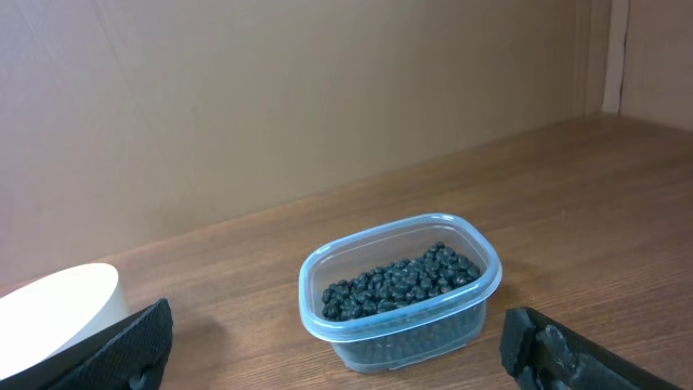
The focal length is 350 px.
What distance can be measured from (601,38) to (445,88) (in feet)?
0.913

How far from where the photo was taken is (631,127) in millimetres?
553

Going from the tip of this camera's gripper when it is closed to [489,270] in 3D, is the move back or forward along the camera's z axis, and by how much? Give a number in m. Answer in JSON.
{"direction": "forward", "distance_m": 0.160}

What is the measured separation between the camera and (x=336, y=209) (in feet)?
1.848

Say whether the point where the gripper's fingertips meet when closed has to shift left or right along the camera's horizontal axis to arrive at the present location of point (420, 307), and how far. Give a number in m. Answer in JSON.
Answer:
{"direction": "right", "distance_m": 0.054}

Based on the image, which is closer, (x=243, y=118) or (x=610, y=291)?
(x=610, y=291)

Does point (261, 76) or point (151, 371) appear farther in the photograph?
point (261, 76)

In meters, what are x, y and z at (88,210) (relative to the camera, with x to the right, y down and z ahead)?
(-0.439, 0.028, 0.600)

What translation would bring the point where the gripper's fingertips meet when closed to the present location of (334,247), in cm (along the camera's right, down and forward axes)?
(-0.8, 1.6, 24.2)

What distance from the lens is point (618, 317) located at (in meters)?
0.275

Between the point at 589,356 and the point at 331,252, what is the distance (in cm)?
27.7

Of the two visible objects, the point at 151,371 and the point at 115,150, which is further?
the point at 115,150

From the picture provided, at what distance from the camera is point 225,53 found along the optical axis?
0.527m

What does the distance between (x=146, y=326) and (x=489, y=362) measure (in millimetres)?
266

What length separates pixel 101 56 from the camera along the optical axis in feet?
1.665

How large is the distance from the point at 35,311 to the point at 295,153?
391 millimetres

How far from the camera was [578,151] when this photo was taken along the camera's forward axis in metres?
0.529

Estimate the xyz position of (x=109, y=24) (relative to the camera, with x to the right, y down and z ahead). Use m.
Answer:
(-0.331, -0.241, 0.493)

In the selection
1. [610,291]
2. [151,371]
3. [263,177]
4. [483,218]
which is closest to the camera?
[151,371]

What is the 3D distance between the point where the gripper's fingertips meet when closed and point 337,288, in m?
0.241

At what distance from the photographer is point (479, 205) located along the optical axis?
47.0 centimetres

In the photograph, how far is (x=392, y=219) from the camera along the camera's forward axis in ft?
1.625

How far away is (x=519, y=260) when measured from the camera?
0.358m

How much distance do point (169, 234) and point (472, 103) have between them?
1.932 feet

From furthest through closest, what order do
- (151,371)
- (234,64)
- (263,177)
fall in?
(263,177) → (234,64) → (151,371)

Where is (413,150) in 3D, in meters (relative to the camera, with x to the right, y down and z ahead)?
(0.125, -0.079, 0.629)

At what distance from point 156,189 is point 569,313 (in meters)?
0.605
